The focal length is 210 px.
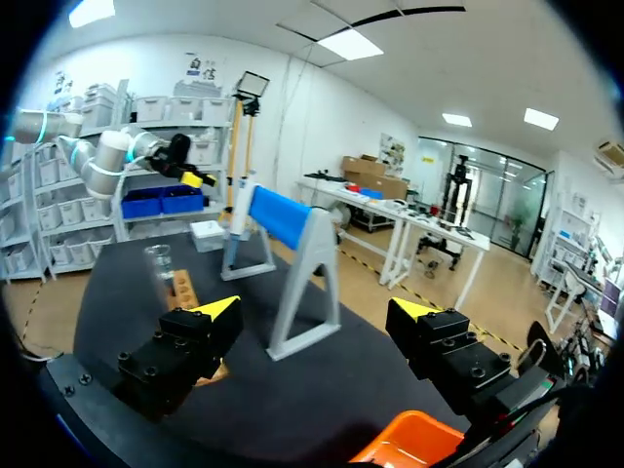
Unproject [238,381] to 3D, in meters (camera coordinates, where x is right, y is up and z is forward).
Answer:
(-0.130, -0.258, 0.255)

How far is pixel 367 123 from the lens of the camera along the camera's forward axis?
3562 mm

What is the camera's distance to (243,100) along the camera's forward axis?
1546 mm

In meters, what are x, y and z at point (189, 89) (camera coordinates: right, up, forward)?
(-1.425, 1.561, 1.592)

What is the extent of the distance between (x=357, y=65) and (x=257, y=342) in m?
3.344

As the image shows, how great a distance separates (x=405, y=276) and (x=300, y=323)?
1.997 meters

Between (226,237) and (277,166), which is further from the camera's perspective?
(277,166)

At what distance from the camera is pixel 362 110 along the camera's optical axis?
3.371 m

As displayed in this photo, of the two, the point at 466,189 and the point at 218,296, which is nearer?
the point at 218,296

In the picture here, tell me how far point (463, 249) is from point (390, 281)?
5.581 ft

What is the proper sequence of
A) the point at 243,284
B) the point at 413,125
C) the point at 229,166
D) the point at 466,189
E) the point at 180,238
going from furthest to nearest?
the point at 413,125 > the point at 466,189 > the point at 229,166 > the point at 180,238 > the point at 243,284

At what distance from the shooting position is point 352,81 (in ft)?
9.573

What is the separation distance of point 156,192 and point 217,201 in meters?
0.770

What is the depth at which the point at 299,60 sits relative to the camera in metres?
2.267

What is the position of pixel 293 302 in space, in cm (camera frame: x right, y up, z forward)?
(-3.3, -11.3, 29.5)

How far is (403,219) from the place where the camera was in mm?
1666

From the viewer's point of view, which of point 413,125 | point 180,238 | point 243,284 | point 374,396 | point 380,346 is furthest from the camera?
point 413,125

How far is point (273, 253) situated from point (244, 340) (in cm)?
38.3

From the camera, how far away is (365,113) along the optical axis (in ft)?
11.321

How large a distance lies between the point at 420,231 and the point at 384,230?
83.0 centimetres

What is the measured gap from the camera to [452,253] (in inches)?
95.18

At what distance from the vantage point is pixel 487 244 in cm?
122.9

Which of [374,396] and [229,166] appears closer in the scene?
[374,396]
